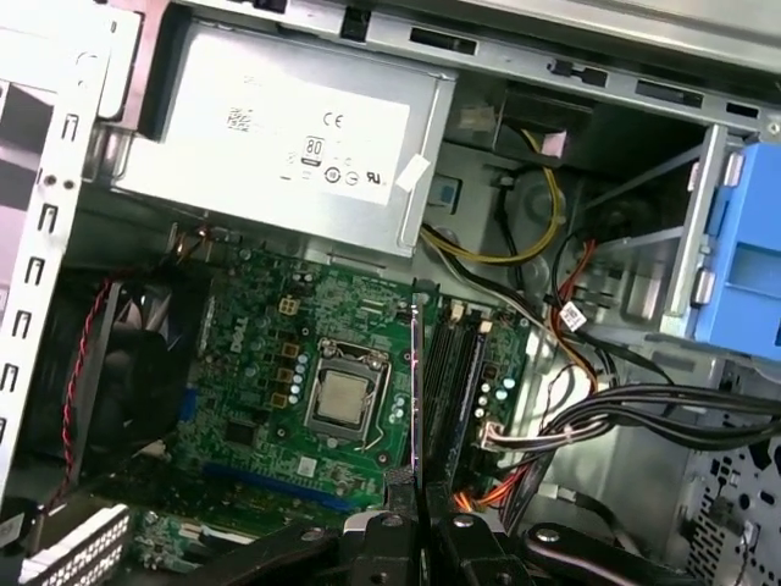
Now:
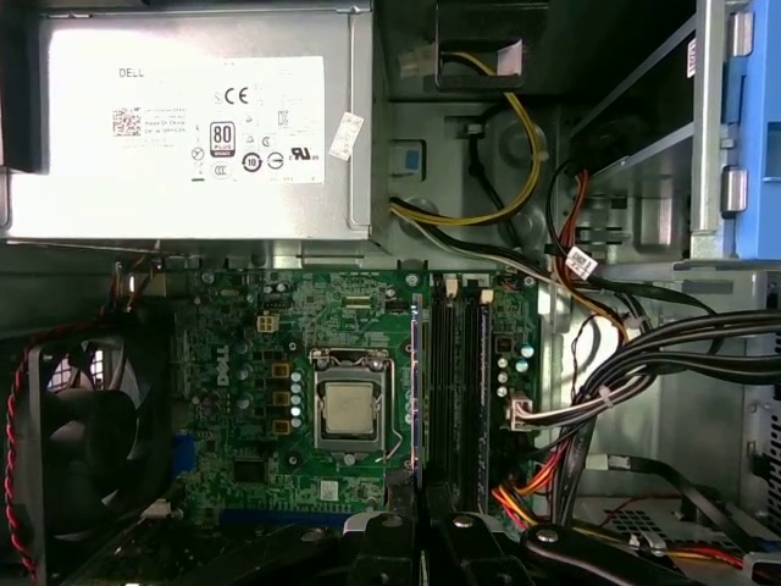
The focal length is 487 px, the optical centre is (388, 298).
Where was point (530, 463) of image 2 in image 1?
[490, 479]
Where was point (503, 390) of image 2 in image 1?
[480, 411]
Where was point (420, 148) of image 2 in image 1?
[456, 186]
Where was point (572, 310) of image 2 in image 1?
[555, 356]
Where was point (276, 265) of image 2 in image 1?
[307, 257]
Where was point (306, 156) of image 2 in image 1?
[377, 181]
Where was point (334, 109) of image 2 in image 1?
[408, 149]
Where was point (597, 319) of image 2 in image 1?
[575, 368]
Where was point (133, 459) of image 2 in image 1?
[154, 397]
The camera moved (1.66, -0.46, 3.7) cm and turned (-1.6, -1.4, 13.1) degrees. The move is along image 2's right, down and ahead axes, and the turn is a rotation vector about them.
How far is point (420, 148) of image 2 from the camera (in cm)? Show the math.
Same point in image 1: (456, 186)
Lens distortion: small
Corrected for the turn = (456, 186) rotated by (1.6, 1.4, -13.1) degrees = (440, 157)
Parallax in x = 440 − 420 = 20 px
Pixels from centre = 440 − 388 = 52 px
Depth = (focal length × move right − pixels from centre × move ahead) ÷ parallax = (487 × 1.66 − 52 × 3.7) ÷ 20 = (808.42 − 192.4) ÷ 20 = 616.02 ÷ 20 = 30.8 cm
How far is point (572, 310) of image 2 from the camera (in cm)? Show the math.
Same point in image 1: (555, 356)
Lens distortion: small
Corrected for the turn = (555, 356) rotated by (1.6, 1.4, -13.1) degrees = (575, 302)
Parallax in y = 302 − 310 = -8 px, too small to triangulate
Depth by eye ≈ 31.2 cm
